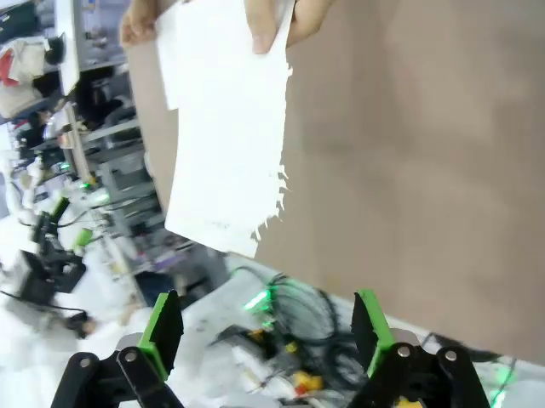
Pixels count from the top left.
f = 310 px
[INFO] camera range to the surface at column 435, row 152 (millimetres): 279
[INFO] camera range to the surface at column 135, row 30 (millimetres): 504
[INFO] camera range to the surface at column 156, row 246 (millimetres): 2904
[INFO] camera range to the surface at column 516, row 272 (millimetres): 248
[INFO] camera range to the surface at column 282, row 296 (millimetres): 859
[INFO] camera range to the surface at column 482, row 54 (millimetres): 205
